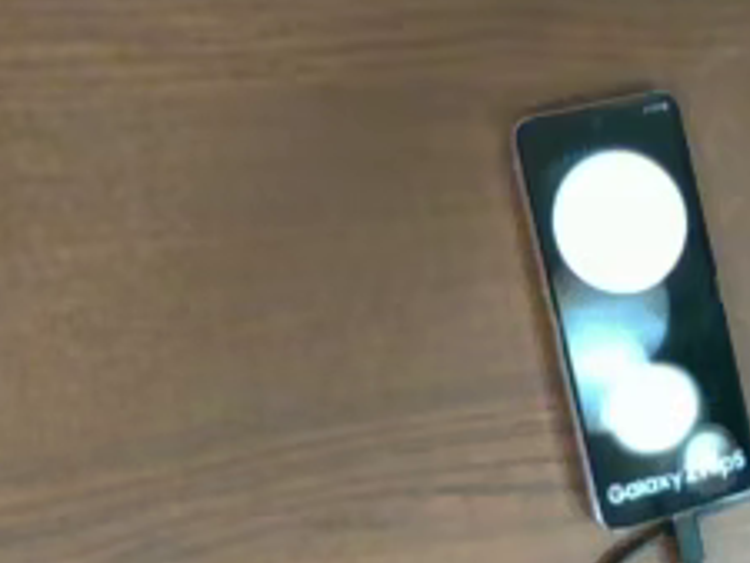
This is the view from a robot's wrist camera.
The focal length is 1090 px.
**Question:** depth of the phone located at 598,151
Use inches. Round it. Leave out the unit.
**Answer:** 17

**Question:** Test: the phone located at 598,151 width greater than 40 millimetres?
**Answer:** yes

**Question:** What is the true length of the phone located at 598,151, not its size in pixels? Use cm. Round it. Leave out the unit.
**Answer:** 16

